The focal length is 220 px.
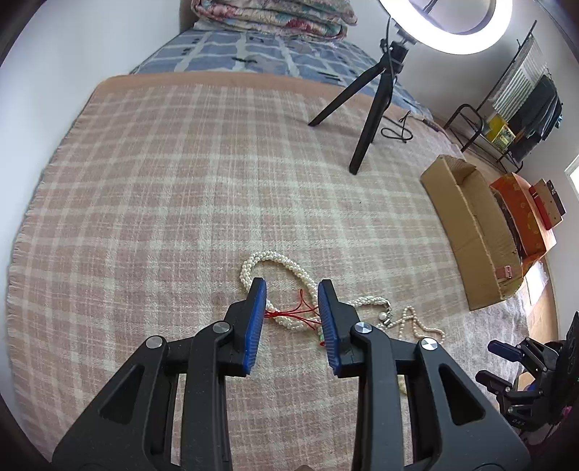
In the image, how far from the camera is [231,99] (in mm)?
324

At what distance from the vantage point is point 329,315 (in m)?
0.087

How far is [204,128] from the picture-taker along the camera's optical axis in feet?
0.900

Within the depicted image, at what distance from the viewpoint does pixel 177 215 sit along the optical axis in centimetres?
20.5

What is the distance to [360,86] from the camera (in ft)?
0.864

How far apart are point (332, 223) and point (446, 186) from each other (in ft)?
0.698

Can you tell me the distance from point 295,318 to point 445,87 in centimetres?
230.0

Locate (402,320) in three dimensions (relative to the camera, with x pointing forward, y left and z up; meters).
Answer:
(0.207, -0.123, -0.101)

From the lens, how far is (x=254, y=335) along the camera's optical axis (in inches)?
3.15

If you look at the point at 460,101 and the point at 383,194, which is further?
the point at 460,101

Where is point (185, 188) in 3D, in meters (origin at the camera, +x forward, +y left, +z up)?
(0.221, 0.114, 0.043)

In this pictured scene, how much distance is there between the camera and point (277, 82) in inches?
15.53

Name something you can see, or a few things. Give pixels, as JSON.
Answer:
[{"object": "red cord", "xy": [300, 309]}, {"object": "tangled pearl bracelet", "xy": [275, 266]}]

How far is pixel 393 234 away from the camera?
0.266 m

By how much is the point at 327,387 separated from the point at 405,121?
0.589 metres

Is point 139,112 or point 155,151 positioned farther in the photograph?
point 139,112

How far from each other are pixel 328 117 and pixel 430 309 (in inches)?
13.92

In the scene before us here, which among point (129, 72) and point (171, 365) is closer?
point (171, 365)
